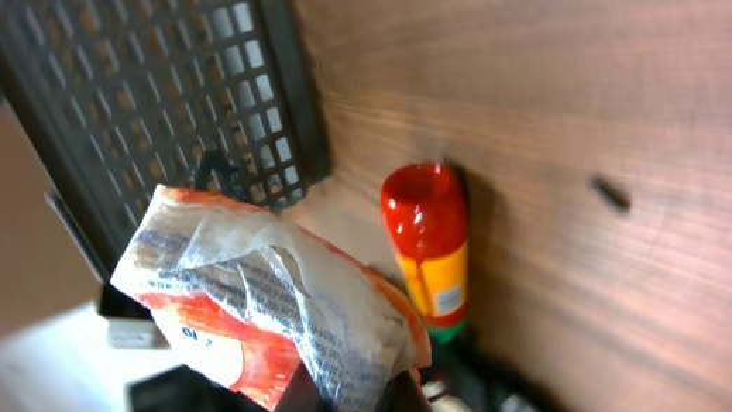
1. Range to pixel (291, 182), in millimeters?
540 mm
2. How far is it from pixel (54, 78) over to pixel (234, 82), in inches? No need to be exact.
6 in
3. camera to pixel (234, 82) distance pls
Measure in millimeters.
470 mm
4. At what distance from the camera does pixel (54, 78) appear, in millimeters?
379 mm
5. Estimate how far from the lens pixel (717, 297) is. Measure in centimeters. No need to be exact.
20 cm
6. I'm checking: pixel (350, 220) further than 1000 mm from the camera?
nope
